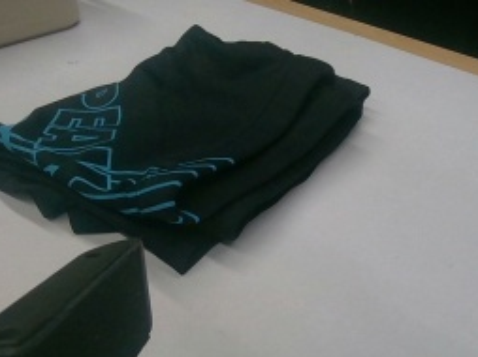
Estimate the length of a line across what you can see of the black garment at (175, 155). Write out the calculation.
Real size ≈ 22.3 cm
Opposite edges: (43, 214), (347, 79)
Size in the image = √((347 - 43)² + (214 - 79)²) = 333 px
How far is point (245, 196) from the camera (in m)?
0.228
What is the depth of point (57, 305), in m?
0.062
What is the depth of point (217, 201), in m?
0.217
